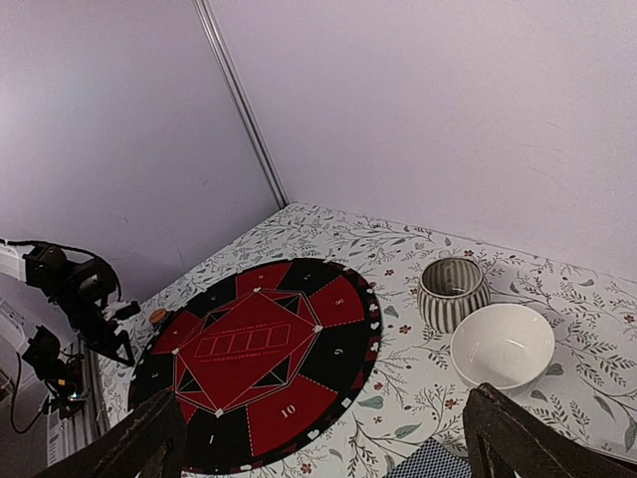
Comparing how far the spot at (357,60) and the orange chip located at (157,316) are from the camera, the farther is the orange chip located at (157,316).
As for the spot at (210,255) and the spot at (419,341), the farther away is the spot at (210,255).
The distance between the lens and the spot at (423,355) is 0.417 m.
